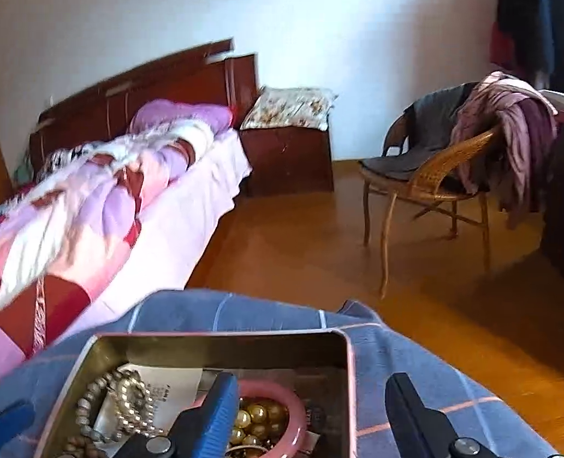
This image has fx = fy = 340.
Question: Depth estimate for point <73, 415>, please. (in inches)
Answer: 7.0 in

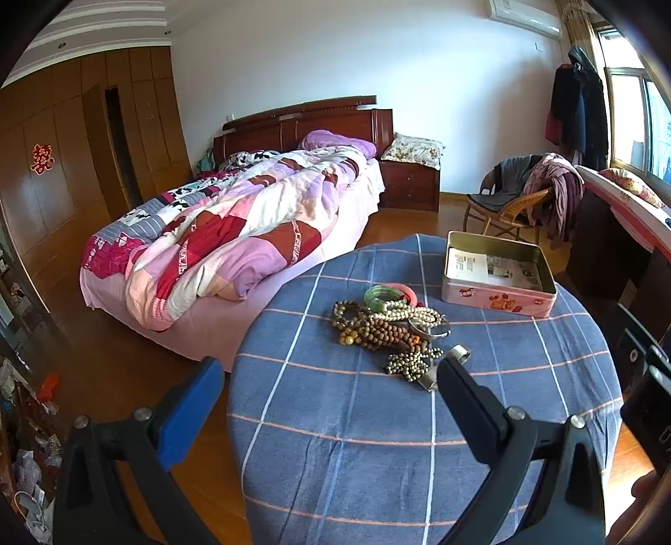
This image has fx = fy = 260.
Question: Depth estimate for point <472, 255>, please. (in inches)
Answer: 17.2 in

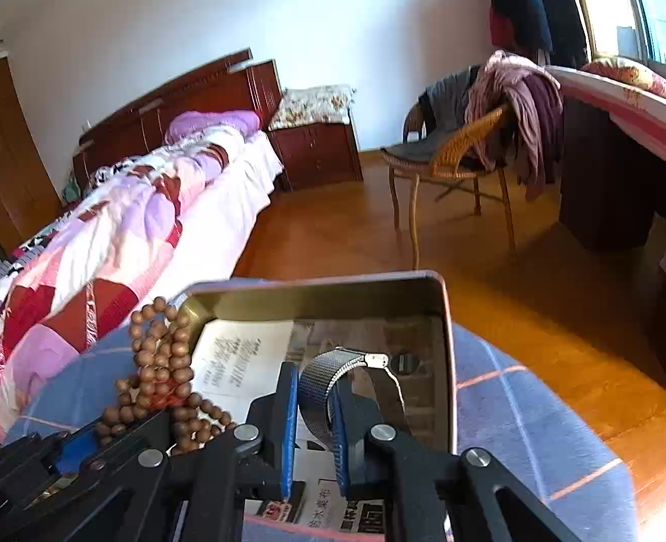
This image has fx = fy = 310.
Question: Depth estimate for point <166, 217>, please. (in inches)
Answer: 31.2 in

